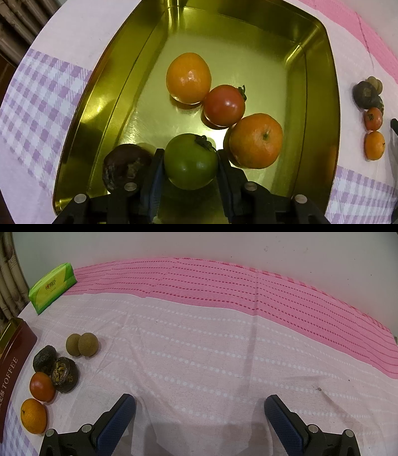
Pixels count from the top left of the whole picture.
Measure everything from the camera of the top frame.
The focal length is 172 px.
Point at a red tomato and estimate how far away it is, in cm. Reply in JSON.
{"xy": [224, 104], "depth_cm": 11.9}
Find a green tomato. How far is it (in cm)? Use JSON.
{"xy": [191, 162], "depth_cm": 9.6}
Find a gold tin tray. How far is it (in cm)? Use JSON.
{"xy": [317, 77], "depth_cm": 13.4}
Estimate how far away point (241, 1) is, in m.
0.149
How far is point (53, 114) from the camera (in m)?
0.140
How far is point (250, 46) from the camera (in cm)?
16.6
